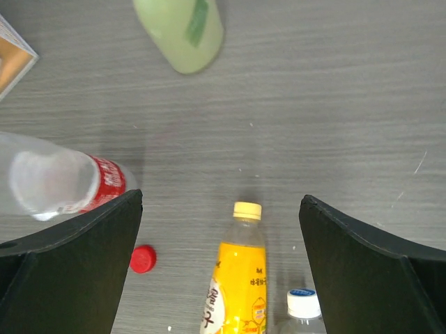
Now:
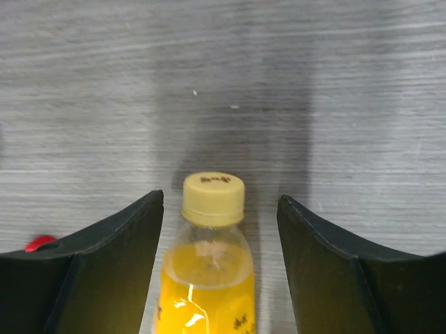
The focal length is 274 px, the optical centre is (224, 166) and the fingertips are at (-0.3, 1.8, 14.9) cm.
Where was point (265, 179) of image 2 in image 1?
[270, 209]
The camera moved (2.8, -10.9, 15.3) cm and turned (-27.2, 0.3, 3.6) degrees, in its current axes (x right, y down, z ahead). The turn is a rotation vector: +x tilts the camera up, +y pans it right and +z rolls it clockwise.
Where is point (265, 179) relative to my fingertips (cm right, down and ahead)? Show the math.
In image 1: (270, 209)
Lens distortion: small
With the camera's turn undone = (270, 209) rotated by (27.2, -0.3, -3.6) degrees = (269, 72)
Shift in y = 72 − 179 = -107 px
Pixels from centre = 72 − 166 = -94 px
Depth = (focal length × move down − pixels from centre × move ahead) ÷ shift = (274 × (-10.9) − (-94) × 15.3) ÷ (-107) = (-2986.6 − (-1438.2)) ÷ (-107) = -1548.4 ÷ (-107) = 14.5 cm
Right of the camera = (x − centre x) × depth ÷ focal length = (265 − 224) × 14.5 ÷ 274 = 2.2 cm
Down from the camera = (y − centre y) × depth ÷ focal length = (179 − 166) × 14.5 ÷ 274 = 0.7 cm
From the fingertips = (right, down, depth) − fingertips = (2.2, 0.7, 14.5) − (-0.3, 1.8, 14.9) = (2.5, -1.1, -0.4) cm
Is that point where the fingertips would close? maybe
